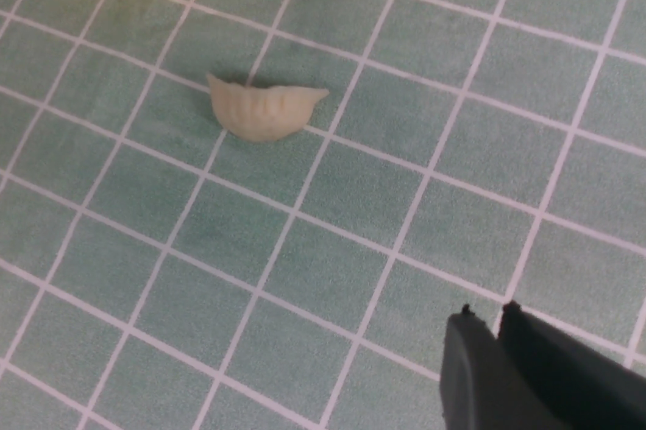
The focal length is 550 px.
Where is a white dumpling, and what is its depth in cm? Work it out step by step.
Pixel: (262, 114)
Opposite edges: (212, 105), (310, 118)
Apparent span = √((310 − 212)² + (118 − 105)²) = 99 px
True span ≈ 4.5 cm
Distance from the camera = focal length × true span ÷ apparent span = 550 × 4.5 ÷ 99 = 25.0 cm
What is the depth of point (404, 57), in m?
0.254
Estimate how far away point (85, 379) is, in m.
0.251
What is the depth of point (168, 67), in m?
0.277
